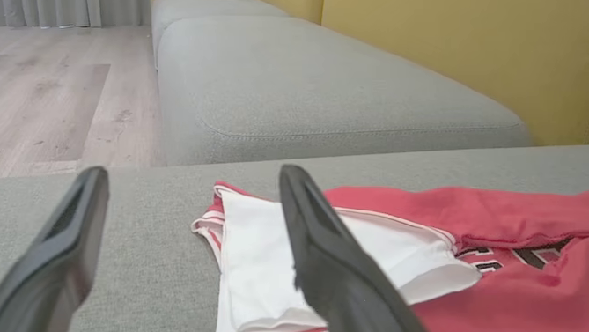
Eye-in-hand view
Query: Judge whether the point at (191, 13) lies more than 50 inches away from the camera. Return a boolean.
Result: True
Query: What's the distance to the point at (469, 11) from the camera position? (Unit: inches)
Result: 37.5 inches
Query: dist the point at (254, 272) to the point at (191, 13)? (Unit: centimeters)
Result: 151.4 centimeters
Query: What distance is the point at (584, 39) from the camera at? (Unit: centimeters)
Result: 73.9 centimeters
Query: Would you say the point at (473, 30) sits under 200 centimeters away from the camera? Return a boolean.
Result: True
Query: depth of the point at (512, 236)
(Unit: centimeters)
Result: 31.5 centimeters
